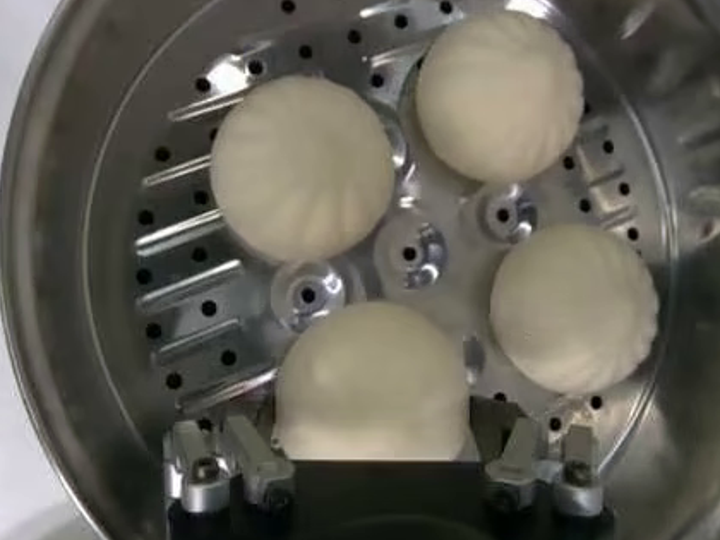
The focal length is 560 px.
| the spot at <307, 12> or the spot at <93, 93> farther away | the spot at <307, 12> |
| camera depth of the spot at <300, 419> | 0.23 meters |
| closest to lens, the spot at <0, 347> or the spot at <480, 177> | the spot at <480, 177> |
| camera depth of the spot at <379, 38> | 0.27 meters |
